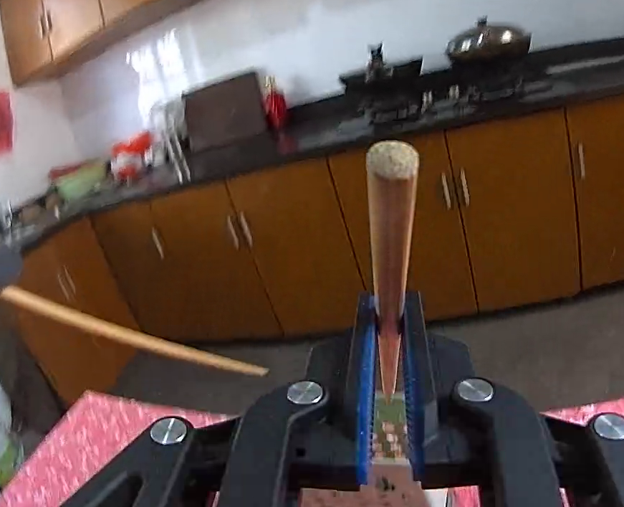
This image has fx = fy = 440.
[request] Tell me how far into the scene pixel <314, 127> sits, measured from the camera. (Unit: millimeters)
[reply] around 1672 millimeters
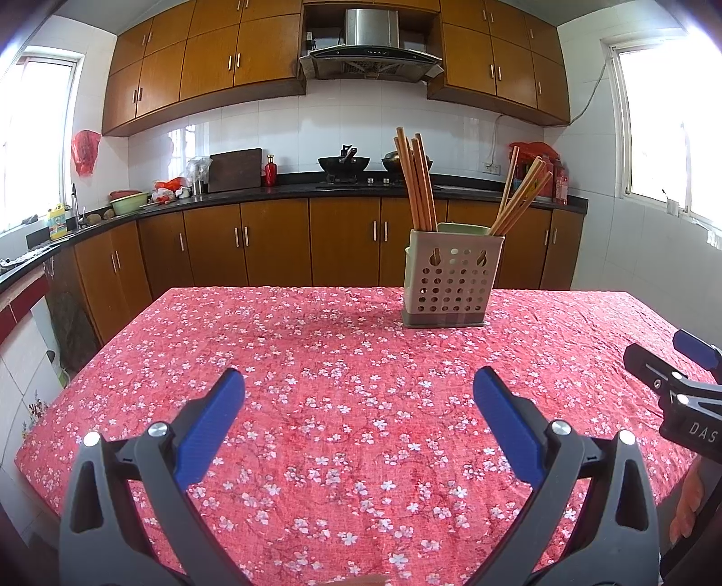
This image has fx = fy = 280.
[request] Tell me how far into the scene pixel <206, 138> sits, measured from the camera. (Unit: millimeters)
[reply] around 1635 millimeters
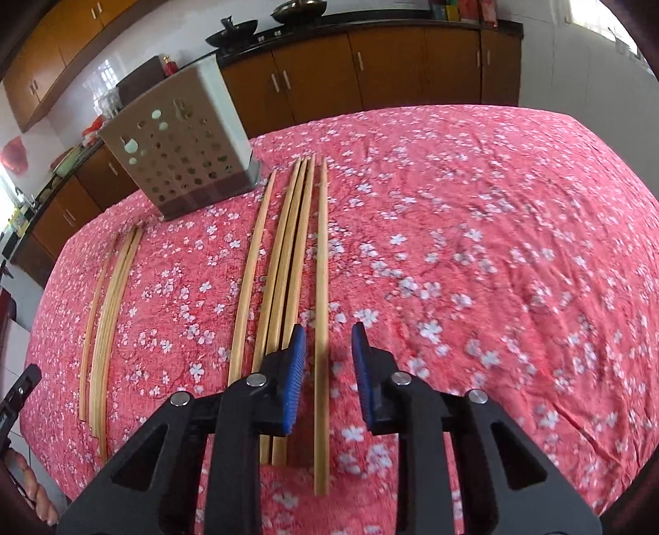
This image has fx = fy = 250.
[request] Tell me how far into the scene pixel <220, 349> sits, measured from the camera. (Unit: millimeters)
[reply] around 148 millimeters
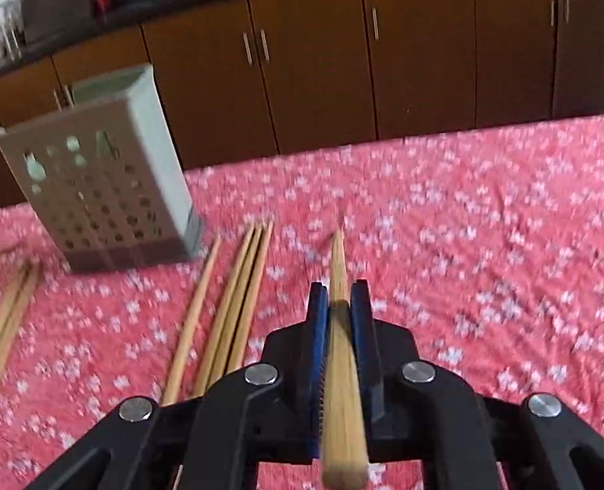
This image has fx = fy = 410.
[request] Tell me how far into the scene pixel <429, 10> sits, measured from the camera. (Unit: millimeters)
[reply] around 1186 millimeters
